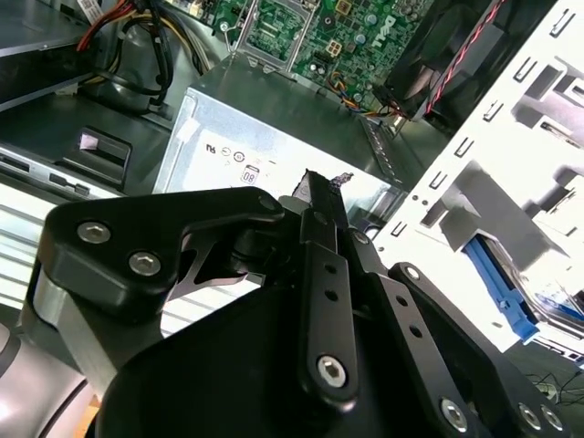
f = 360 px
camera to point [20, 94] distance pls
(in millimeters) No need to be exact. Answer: 244 millimeters
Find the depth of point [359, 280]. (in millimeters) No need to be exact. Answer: 105 millimeters
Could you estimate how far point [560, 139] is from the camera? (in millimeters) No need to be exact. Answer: 350 millimeters
